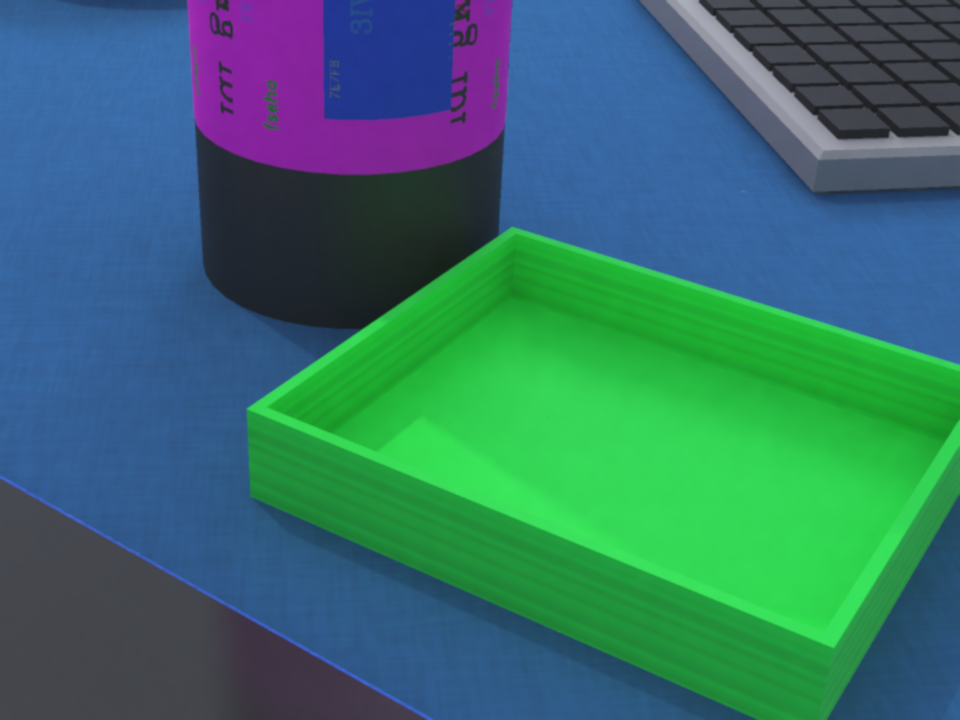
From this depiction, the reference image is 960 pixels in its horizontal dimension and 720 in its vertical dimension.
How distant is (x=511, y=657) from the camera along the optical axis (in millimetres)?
256

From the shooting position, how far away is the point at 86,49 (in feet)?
1.668

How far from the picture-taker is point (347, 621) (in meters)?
0.262

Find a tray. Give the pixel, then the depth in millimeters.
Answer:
[632,463], 303 millimeters

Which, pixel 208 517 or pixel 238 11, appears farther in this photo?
pixel 238 11

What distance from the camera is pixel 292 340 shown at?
1.134 ft

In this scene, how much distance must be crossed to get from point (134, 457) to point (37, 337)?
0.185ft

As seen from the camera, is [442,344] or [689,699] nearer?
[689,699]

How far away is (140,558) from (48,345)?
0.310 ft

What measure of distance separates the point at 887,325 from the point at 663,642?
146 mm

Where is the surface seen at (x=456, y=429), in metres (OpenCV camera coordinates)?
(-0.005, 0.015, 0.311)

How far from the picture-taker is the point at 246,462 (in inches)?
11.91

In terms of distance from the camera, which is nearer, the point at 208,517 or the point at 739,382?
the point at 208,517

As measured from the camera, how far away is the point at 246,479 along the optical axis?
29.7 centimetres

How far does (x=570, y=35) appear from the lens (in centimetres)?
54.5

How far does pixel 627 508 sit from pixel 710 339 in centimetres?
6.2

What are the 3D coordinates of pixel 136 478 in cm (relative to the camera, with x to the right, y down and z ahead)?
(-6.9, 2.4, 29.6)

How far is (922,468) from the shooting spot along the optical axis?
306 millimetres
